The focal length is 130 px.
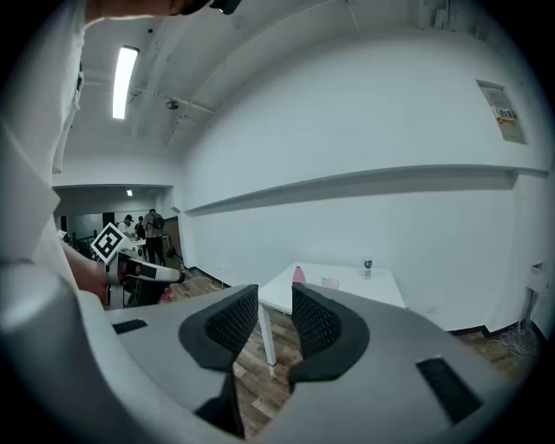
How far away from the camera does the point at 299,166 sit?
40.54 inches

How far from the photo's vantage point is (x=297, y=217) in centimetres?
123.0

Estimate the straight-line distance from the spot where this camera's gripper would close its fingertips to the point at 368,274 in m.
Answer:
0.914

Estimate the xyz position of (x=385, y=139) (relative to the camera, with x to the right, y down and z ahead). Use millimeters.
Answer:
(733, -541, 643)

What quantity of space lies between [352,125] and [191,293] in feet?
9.875

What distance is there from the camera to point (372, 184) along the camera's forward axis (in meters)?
0.842

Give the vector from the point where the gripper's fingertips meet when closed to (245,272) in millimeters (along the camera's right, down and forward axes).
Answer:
(-413, 688, 1647)

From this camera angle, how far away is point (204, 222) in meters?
2.391

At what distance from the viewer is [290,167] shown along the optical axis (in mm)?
1075

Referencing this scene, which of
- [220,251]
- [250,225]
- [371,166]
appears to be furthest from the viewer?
[220,251]

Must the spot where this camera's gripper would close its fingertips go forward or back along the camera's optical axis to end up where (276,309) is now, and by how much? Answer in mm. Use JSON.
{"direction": "forward", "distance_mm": 536}

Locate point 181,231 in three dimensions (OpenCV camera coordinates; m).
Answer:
(-2.325, 0.273, 2.849)

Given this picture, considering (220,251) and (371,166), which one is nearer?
(371,166)

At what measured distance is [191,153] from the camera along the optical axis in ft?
7.724

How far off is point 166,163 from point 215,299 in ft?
12.483

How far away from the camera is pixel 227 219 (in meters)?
1.897

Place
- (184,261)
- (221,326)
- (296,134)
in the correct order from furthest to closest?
1. (184,261)
2. (296,134)
3. (221,326)

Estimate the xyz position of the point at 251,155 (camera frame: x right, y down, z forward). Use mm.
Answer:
(-257, -699, 1331)

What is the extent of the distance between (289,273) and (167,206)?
4.161 m

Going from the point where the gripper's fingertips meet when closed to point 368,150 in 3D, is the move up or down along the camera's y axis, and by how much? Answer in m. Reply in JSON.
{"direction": "up", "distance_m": 0.526}

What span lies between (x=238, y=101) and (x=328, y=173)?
166.3cm

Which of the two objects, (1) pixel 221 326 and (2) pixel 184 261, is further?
(2) pixel 184 261

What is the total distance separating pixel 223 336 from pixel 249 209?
62.37 inches

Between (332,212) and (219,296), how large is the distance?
1093mm

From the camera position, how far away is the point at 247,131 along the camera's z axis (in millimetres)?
1354

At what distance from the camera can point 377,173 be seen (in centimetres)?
74.0

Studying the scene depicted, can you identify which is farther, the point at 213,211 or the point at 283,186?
the point at 213,211
